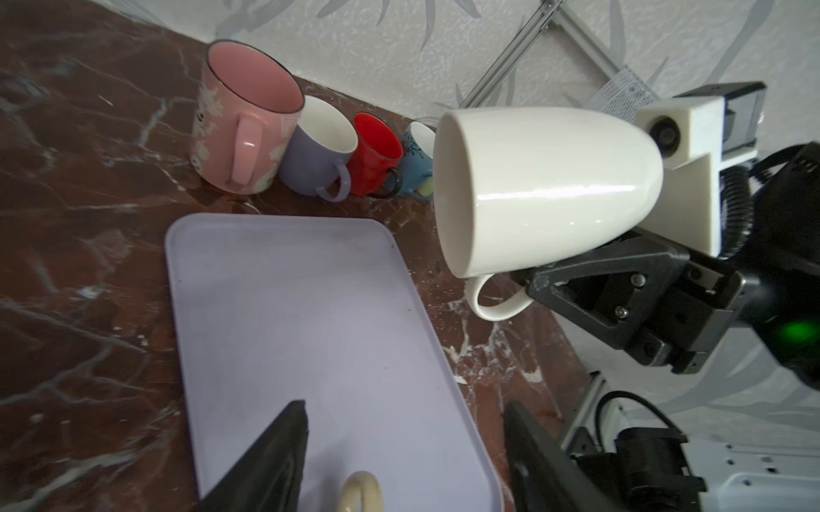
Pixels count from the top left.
### If this photo were rotated 90 degrees counterclockwise, would the handle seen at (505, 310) end up below or above the pink mug?
Above

### A bar sliding in from the left side of the image would reach which one last, the pink mug or the handle?
The handle

